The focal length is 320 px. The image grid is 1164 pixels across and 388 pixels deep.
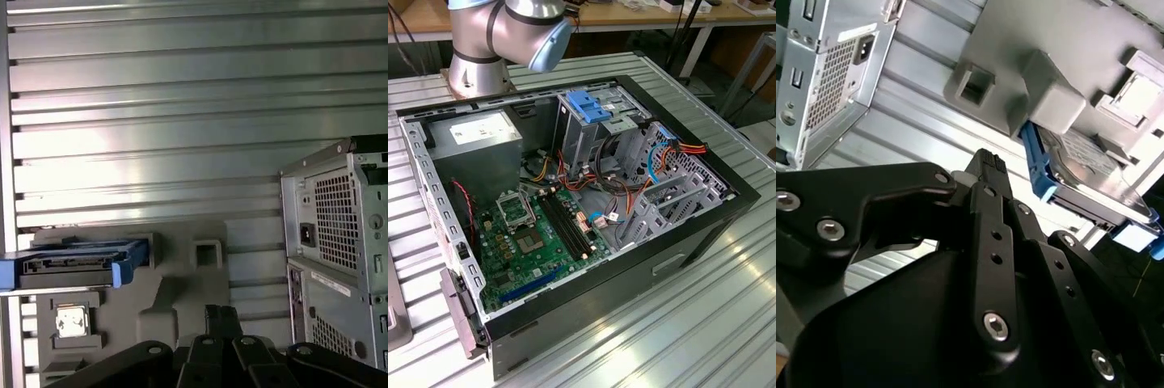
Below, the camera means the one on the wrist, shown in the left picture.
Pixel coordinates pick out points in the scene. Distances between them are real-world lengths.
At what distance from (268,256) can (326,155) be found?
16.2 centimetres

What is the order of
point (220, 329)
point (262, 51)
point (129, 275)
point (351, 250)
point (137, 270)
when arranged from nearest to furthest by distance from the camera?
point (220, 329), point (129, 275), point (351, 250), point (137, 270), point (262, 51)

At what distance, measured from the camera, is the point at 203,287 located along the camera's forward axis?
362mm

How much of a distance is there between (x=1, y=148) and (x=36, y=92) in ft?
0.251

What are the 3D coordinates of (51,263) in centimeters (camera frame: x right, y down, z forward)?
(-9.6, 4.7, 21.5)

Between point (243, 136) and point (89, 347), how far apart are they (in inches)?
11.57

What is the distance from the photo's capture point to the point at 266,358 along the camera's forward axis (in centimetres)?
9.9

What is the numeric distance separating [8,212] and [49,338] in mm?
149

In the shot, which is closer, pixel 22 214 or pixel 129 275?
pixel 129 275

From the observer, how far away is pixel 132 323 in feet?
1.165

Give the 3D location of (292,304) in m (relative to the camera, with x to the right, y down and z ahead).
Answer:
(0.109, 0.123, 0.351)

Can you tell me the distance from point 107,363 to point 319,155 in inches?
8.80

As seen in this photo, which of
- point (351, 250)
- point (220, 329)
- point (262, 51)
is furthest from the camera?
point (262, 51)

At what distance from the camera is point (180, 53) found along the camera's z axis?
38.3 cm

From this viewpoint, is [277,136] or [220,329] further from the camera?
[277,136]

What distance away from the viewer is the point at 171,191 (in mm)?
373

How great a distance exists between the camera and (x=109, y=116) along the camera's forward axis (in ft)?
1.238

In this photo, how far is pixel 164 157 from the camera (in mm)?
375

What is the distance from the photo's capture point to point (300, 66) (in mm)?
384

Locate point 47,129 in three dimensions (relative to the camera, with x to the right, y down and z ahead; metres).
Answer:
(-0.172, -0.076, 0.376)

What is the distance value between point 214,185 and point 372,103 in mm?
217

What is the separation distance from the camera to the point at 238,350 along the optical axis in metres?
0.105

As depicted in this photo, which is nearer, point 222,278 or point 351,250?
point 351,250
